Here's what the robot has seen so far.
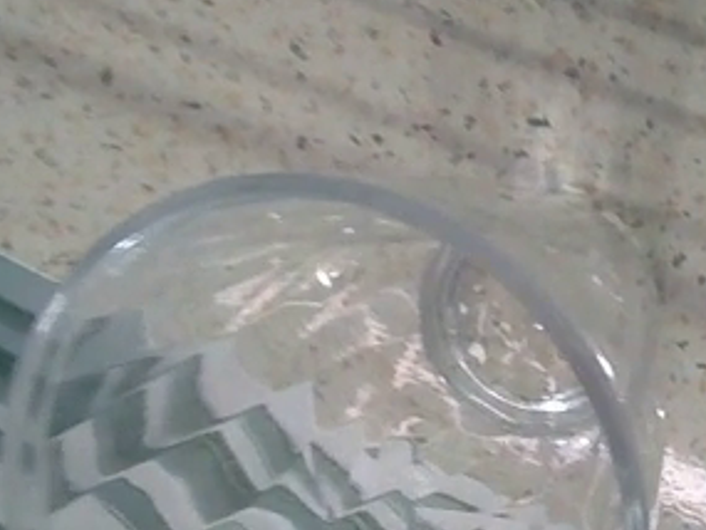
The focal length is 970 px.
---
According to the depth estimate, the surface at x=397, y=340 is 0.25 meters from the camera.
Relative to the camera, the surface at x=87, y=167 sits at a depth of 0.29 meters.
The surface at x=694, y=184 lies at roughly 0.22 meters from the camera.
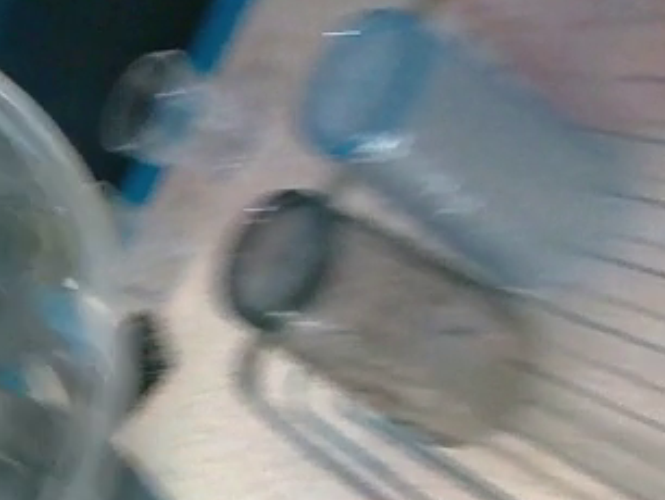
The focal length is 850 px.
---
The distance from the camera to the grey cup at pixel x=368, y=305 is 0.37 meters.
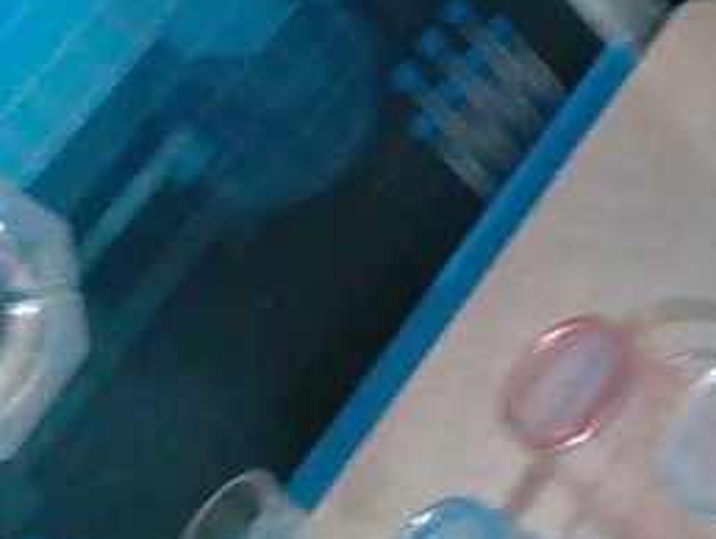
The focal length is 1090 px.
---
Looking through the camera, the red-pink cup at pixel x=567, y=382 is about 0.42 meters away.
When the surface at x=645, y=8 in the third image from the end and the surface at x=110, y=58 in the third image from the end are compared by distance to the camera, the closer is the surface at x=645, y=8 in the third image from the end.
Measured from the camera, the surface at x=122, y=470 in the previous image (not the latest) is 0.64 meters away.
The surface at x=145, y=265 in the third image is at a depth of 0.82 meters.
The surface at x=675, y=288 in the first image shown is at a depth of 0.23 meters.
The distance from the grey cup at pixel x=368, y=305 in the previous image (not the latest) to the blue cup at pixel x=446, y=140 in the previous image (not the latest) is 0.08 meters.
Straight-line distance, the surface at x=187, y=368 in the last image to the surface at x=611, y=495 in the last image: 0.48 meters.
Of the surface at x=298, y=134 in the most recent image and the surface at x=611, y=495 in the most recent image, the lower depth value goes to the surface at x=611, y=495 in the most recent image.
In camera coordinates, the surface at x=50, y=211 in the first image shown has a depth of 0.30 meters.
